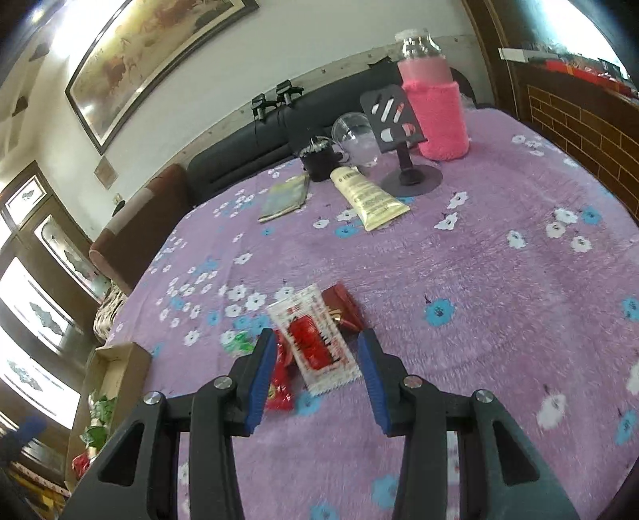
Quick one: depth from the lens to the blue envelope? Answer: No blue envelope in view, so I can't say.
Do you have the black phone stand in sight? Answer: Yes.
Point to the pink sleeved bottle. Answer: (437, 104)
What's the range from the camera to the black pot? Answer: Roughly 368 mm.
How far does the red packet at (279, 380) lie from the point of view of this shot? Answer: It's roughly 166 mm from the lens.
